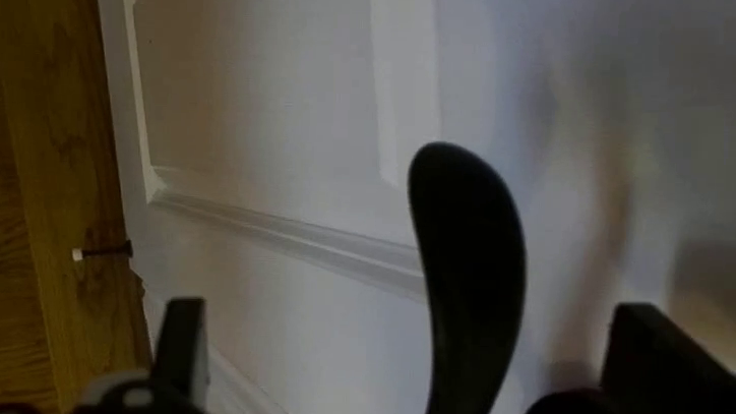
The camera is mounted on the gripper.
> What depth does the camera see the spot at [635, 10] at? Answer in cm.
About 20.4 centimeters
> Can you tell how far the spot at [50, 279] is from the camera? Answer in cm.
About 100.0 centimeters
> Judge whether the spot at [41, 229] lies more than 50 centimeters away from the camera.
Yep
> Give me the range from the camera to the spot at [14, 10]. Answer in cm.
About 96.6 centimeters
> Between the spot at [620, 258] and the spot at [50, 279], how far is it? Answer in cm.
About 94.1 centimeters
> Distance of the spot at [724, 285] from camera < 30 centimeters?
Yep
